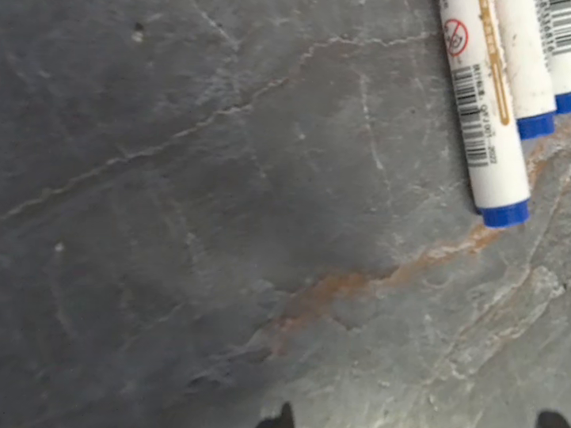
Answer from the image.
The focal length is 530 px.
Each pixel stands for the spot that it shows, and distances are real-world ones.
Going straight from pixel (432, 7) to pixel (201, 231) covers 75 mm.
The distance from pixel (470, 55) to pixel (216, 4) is 58 mm.
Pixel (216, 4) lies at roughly 113 mm from the camera.
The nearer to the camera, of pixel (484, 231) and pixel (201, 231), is pixel (201, 231).
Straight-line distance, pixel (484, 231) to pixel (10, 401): 106 mm.
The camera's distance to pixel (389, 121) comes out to 126 mm.
